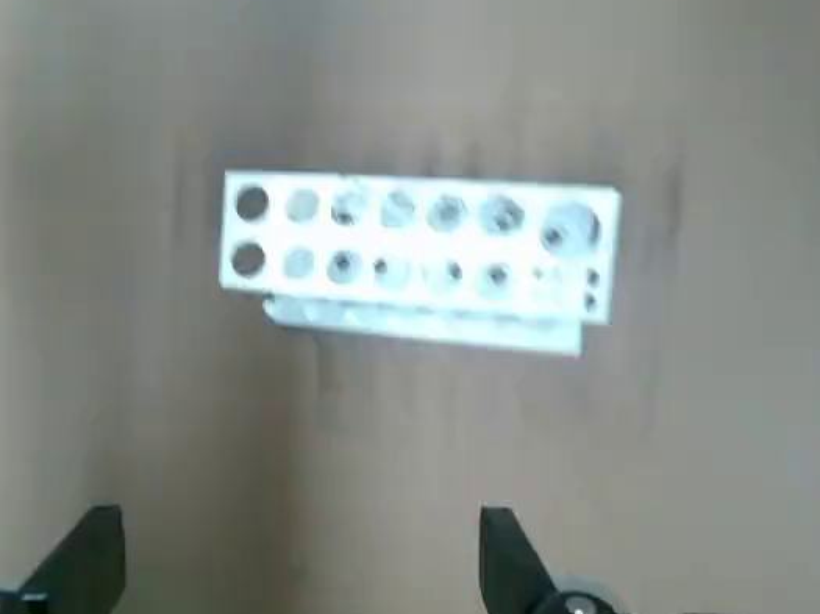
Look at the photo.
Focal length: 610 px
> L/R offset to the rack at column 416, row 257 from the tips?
5.1 cm right
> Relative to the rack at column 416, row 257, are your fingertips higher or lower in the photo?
lower
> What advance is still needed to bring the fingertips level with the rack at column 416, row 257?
19.2 cm
